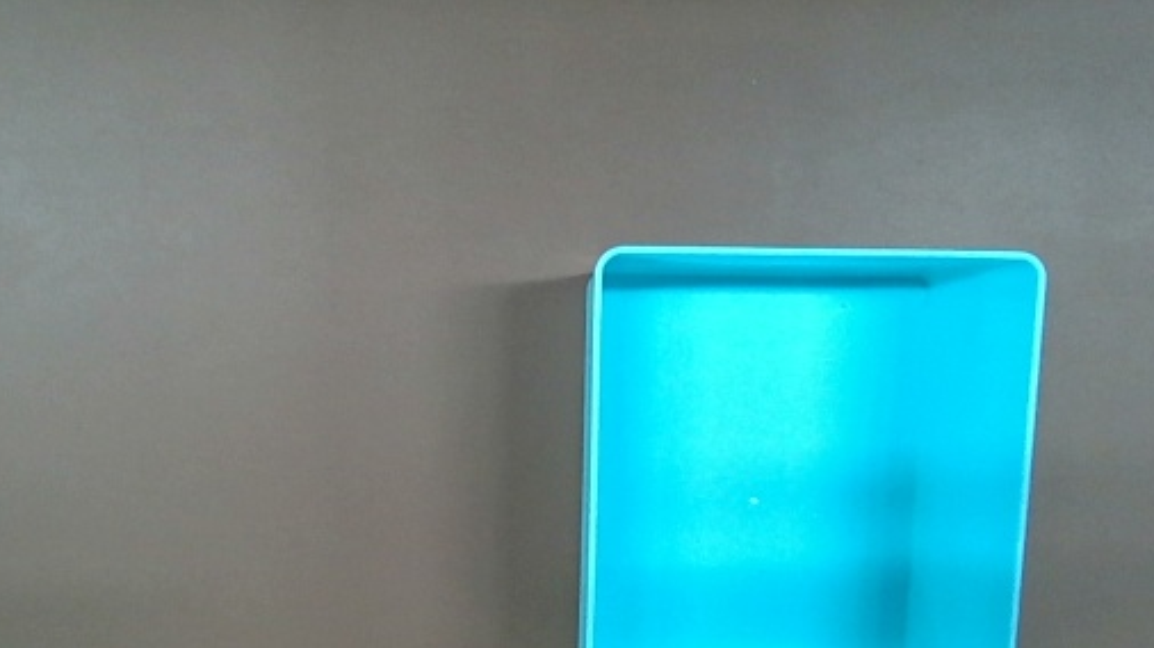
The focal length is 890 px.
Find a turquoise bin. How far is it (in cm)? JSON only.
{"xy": [810, 418], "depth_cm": 57.6}
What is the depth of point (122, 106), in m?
0.551
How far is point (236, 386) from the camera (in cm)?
57.1
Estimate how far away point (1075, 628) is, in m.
0.595
